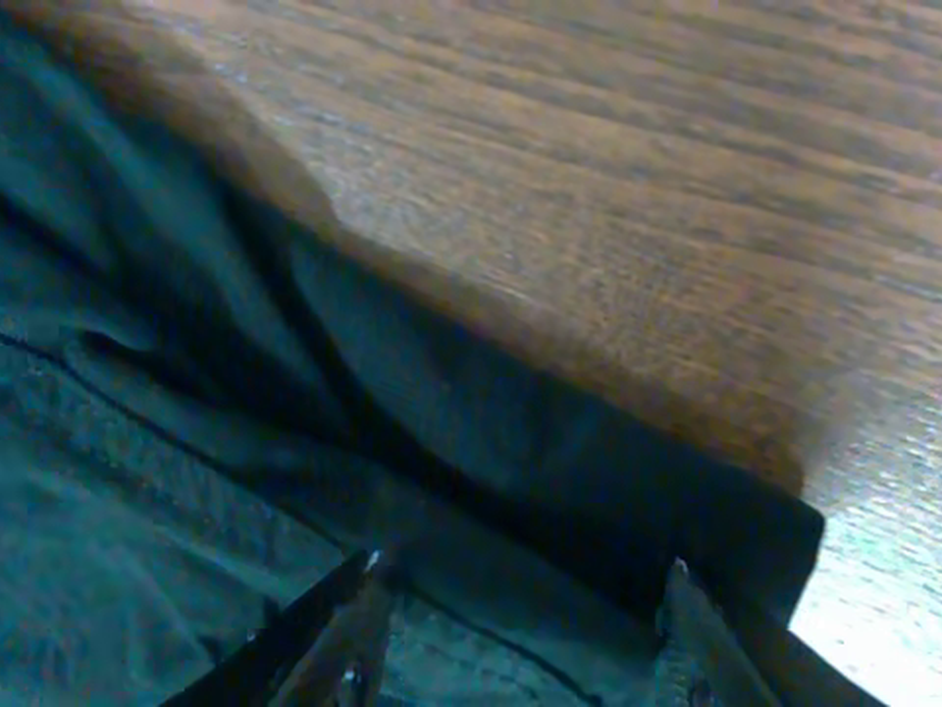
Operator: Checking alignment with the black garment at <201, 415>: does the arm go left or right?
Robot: Looks like left.
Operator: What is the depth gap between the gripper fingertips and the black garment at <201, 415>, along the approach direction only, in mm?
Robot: Around 27 millimeters forward.
